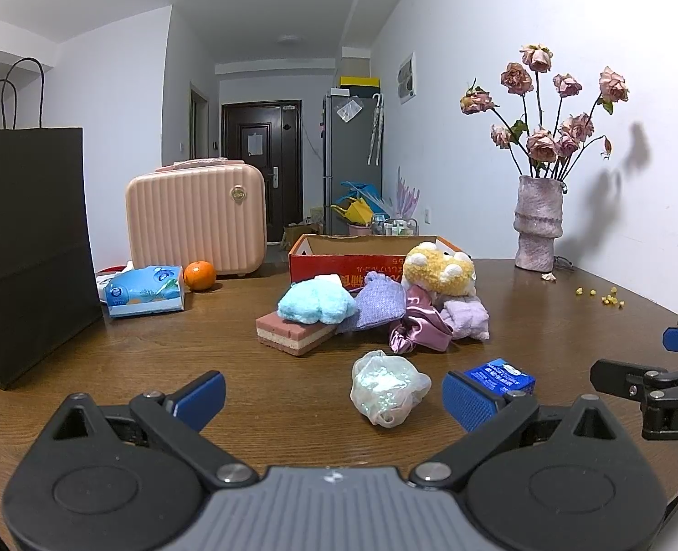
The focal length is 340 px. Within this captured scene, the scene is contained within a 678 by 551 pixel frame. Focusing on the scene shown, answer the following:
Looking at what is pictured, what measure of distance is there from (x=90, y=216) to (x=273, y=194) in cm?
278.6

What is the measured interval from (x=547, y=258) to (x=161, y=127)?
2882 mm

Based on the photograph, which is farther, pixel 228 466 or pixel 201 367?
pixel 201 367

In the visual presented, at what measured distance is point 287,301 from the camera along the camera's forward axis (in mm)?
402

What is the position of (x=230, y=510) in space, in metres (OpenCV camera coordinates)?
(-0.018, 0.039, 0.045)

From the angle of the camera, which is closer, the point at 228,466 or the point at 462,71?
the point at 228,466

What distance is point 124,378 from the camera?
1.056 feet

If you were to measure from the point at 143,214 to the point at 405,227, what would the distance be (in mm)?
1859

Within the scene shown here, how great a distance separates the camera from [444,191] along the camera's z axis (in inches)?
73.53

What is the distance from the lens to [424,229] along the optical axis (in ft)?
7.21

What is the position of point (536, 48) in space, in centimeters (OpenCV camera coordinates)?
(43.6, -50.6, 53.2)

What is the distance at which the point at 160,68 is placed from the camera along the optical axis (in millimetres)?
2237

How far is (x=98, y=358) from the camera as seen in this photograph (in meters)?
0.36

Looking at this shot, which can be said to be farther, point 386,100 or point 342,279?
point 386,100

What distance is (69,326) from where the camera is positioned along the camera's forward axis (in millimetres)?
396

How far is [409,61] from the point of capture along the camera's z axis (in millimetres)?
2121

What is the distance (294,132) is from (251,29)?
1826 mm
